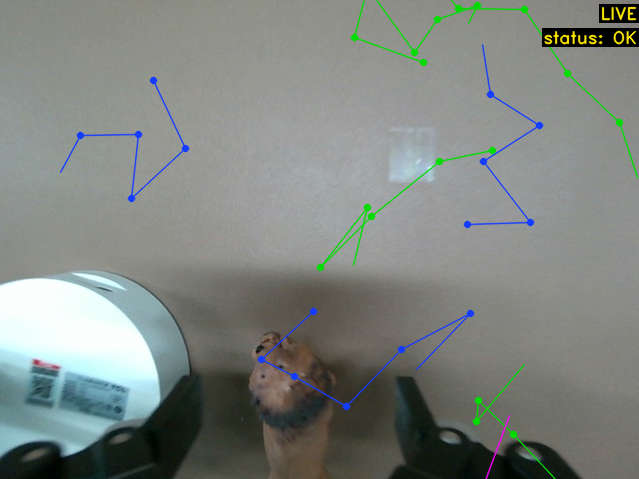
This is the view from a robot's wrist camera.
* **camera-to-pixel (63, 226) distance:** 22 centimetres
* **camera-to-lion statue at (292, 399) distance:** 15 centimetres
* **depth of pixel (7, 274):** 22 centimetres
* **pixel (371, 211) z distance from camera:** 21 centimetres
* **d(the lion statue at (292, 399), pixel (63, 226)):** 17 centimetres
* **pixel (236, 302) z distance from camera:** 22 centimetres
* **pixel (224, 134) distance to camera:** 22 centimetres
